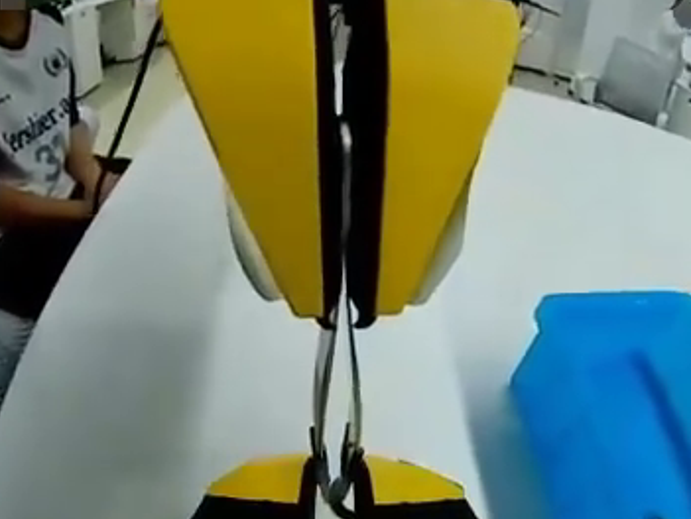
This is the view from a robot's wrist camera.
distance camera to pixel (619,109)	78.0 inches
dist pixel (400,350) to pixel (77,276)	7.6 inches
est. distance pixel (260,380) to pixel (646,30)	182.5 inches
